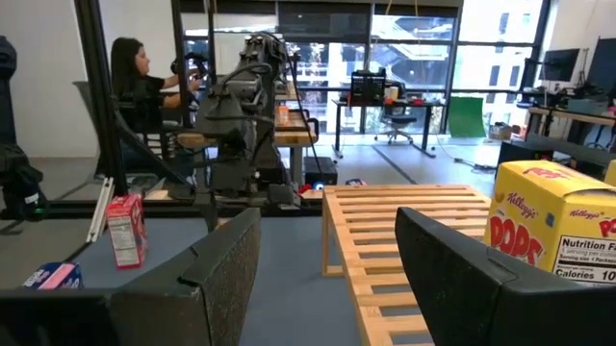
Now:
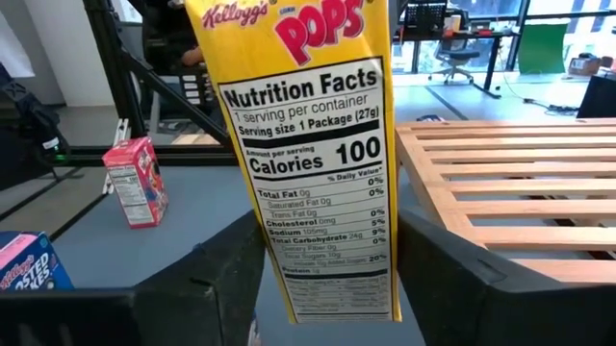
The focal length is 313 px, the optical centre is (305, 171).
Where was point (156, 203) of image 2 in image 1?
[141, 247]
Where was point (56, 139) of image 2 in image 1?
[36, 195]
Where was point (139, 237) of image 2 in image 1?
[126, 276]
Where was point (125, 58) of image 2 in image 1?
[119, 129]
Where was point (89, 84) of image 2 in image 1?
[41, 135]
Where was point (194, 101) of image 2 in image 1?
[158, 157]
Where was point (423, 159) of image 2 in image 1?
[338, 210]
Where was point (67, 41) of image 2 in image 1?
[22, 93]
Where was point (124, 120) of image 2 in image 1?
[109, 178]
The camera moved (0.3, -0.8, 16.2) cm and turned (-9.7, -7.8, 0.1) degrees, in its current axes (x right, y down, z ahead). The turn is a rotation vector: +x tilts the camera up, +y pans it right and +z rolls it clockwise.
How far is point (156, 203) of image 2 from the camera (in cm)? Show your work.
Same point in image 1: (141, 247)
Lens distortion: small
Without the rotation = (141, 247) rotated by (9.7, 7.8, -0.1) degrees = (195, 190)
Disparity in x = 195 - 156 = 39 px
Pixels from centre = 195 - 305 = -110 px
Depth = (focal length × move right - pixels from centre × move ahead) / disparity = (313 × 0.3 - (-110) × 16.2) / 39 = (93.9 - (-1782)) / 39 = 1875.9 / 39 = 48.1 cm
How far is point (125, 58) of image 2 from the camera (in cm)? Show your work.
Same point in image 1: (119, 129)
Lens distortion: small
Without the rotation = (119, 129) rotated by (9.7, 7.8, -0.1) degrees = (167, 78)
Disparity in x = 167 - 125 = 42 px
Pixels from centre = 167 - 305 = -138 px
Depth = (focal length × move right - pixels from centre × move ahead) / disparity = (313 × 0.3 - (-138) × 16.2) / 42 = (93.9 - (-2235.6)) / 42 = 2329.5 / 42 = 55.5 cm
